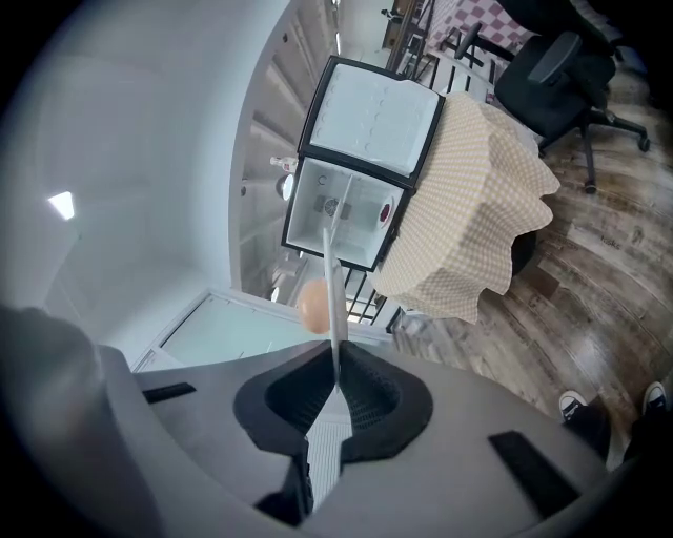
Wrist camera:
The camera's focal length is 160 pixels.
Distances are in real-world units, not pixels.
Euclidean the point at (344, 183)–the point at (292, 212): 0.32 m.
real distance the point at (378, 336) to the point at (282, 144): 4.95 m.
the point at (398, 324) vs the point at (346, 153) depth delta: 1.54 m.
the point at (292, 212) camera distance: 0.65 m.
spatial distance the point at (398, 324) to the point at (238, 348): 1.96 m.
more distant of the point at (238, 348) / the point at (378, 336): The point at (378, 336).
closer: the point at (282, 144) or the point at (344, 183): The point at (344, 183).
